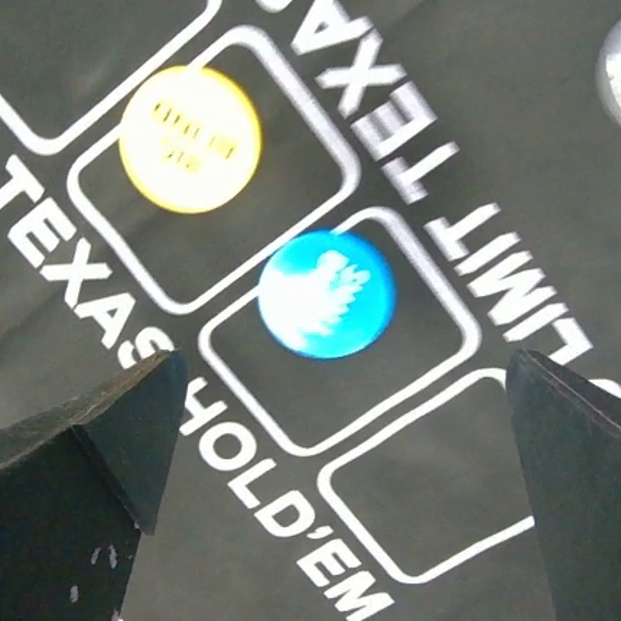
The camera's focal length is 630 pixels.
The Euclidean distance from the gripper fingertips to the blue disc is 9.1 centimetres.
Only counting the approach direction, the yellow button is forward of the fingertip plane by 10.5 centimetres.
The lateral offset of the yellow button from the gripper fingertips is 5.6 centimetres to the left.
